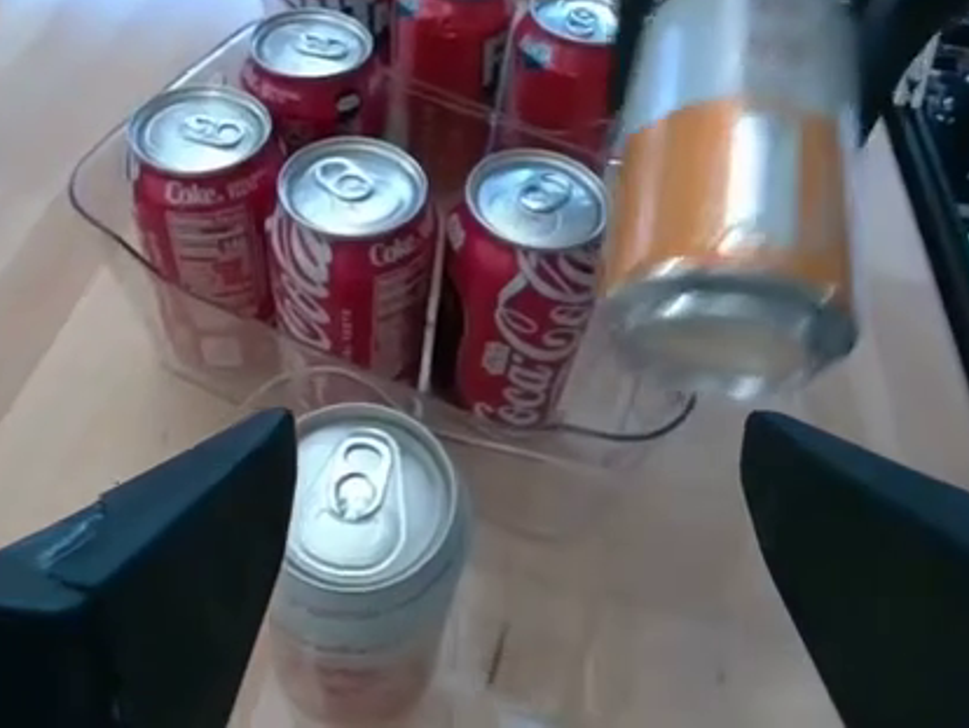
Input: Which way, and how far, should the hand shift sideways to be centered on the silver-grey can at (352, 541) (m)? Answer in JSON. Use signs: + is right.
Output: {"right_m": -0.029}
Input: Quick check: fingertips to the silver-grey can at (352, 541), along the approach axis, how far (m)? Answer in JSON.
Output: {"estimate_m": 0.064}
